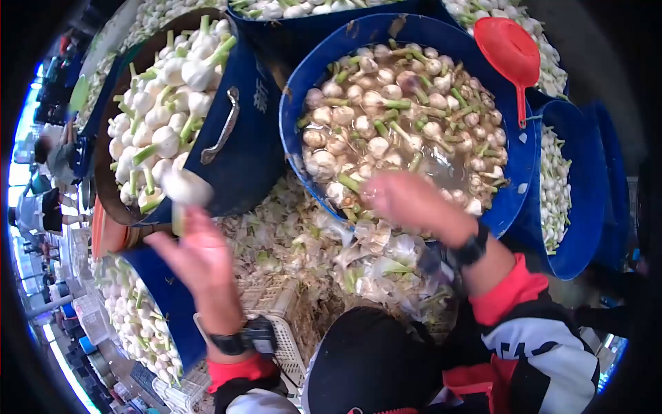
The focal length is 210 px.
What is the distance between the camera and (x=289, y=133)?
1.398 feet

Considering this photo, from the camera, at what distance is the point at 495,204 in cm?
42.5

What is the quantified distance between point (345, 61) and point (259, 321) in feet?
1.830

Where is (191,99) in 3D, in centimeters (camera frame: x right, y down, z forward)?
(-24.5, -19.5, 27.7)

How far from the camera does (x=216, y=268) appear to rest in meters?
0.228

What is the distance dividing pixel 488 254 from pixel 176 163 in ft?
1.594

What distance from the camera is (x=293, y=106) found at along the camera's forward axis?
415 mm

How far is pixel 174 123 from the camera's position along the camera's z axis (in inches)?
11.22

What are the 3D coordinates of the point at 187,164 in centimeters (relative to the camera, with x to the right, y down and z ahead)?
(-22.5, -7.2, 27.5)

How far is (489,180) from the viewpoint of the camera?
0.435m

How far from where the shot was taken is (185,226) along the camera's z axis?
230mm

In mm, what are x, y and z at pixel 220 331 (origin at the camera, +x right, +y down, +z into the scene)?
(-140, 155, 211)

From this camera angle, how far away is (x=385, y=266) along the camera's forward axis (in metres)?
0.352

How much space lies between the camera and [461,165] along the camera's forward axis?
0.439 meters

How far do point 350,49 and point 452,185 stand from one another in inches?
16.89

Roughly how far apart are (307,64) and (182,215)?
1.219ft
